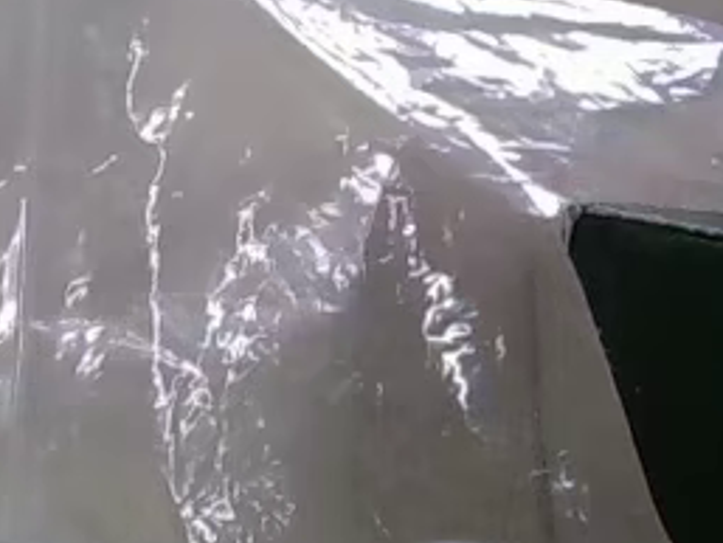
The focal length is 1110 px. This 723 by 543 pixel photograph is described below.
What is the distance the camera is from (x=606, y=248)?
0.100 meters

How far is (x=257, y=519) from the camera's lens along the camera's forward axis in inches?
6.71

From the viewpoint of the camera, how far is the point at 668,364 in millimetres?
92

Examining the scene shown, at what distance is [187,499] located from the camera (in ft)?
0.566

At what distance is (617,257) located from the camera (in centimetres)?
9.9

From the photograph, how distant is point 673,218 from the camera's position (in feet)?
0.303
